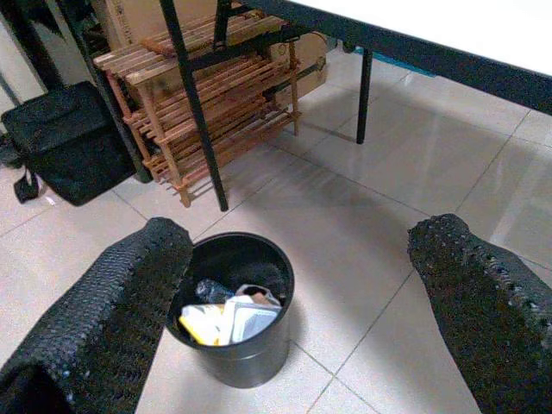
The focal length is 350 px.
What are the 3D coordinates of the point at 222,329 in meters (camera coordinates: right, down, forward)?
(-0.102, 0.247, 0.667)

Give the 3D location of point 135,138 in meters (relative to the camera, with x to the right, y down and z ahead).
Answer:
(-0.443, -0.203, 1.099)

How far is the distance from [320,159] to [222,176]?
0.346m

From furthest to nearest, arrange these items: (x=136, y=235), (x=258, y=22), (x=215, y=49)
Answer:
(x=258, y=22) → (x=215, y=49) → (x=136, y=235)

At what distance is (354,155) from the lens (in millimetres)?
1195

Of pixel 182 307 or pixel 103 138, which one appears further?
pixel 103 138

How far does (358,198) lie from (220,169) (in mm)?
490

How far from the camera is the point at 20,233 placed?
1.098 m

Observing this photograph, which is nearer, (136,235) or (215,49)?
(136,235)

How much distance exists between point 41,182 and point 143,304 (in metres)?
1.445

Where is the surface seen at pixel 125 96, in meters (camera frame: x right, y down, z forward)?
(-0.460, -0.326, 1.061)

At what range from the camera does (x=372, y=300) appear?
829 millimetres

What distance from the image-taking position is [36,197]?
4.003 ft

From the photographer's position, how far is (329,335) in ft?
2.577

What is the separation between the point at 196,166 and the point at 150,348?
110.2 centimetres

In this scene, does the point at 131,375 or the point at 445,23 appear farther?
the point at 445,23

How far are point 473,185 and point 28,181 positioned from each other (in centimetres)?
150.9

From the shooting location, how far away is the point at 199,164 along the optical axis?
1150 millimetres

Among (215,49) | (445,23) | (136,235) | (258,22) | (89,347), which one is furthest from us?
(258,22)

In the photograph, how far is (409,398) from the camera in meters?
0.679

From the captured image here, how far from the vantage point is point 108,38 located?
101.2 cm

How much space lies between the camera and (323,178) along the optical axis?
1.136m

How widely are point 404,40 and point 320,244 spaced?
2.470ft
